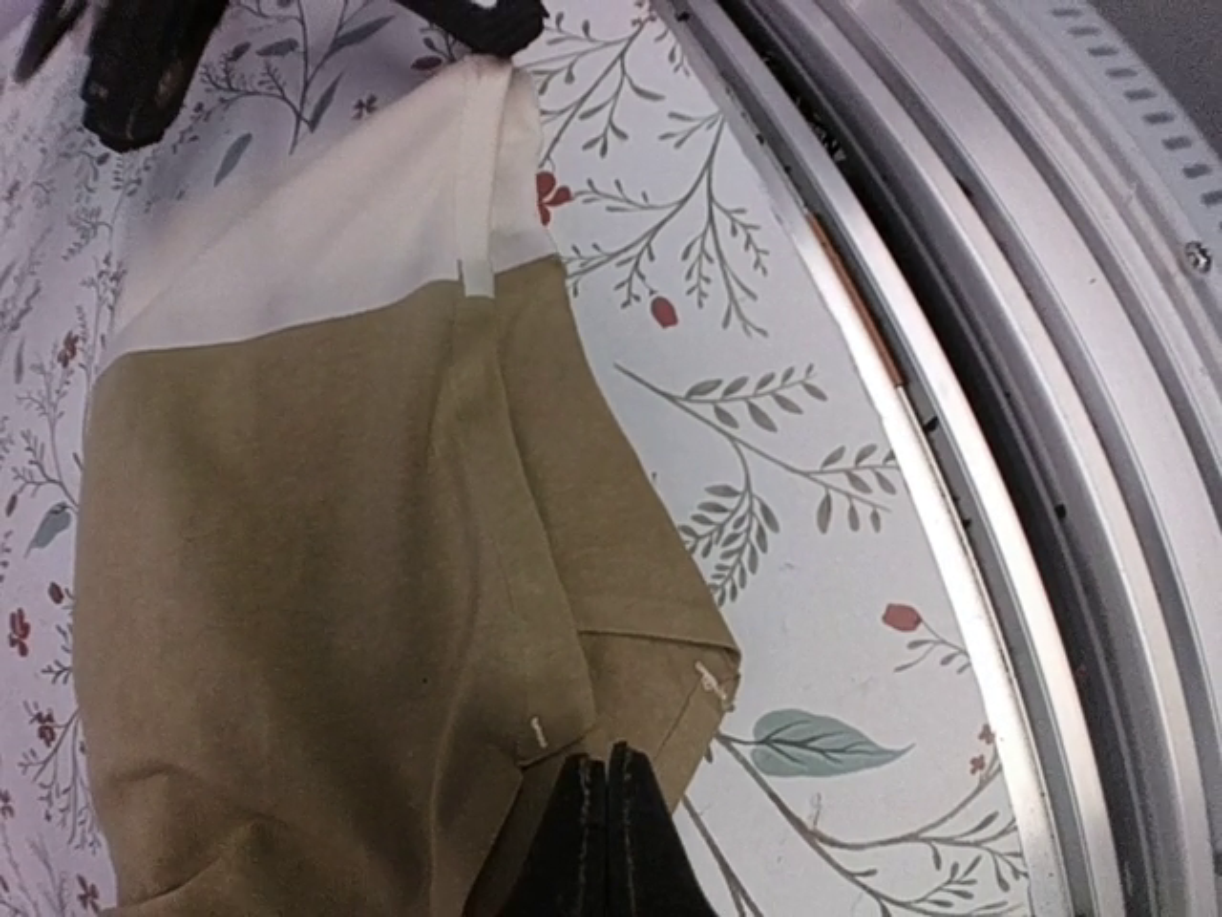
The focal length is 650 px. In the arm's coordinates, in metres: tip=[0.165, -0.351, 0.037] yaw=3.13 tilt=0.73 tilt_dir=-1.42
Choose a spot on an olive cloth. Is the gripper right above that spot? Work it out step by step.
Olive cloth: pixel (388, 577)
Where the gripper would land: (630, 744)
Offset right in the image ≈ -0.054 m
Offset up in the image ≈ 0.034 m
Image right, in the arm's axes = (cos(yaw), sin(yaw)) = (cos(3.13), sin(3.13)) = (-1.000, 0.012)
Image up, in the arm's axes = (-sin(yaw), cos(yaw)) = (-0.012, -1.000)
Move = offset right × image right + offset up × image up = -0.054 × (-1.000, 0.012) + 0.034 × (-0.012, -1.000) = (0.054, -0.035) m
New position = tip + move = (0.165, -0.351) + (0.054, -0.035) = (0.219, -0.386) m
Distance to move = √(0.054² + (-0.035)²) = 0.064 m
Lined up (within 0.02 m)? 0.064 ≥ 0.02, so no
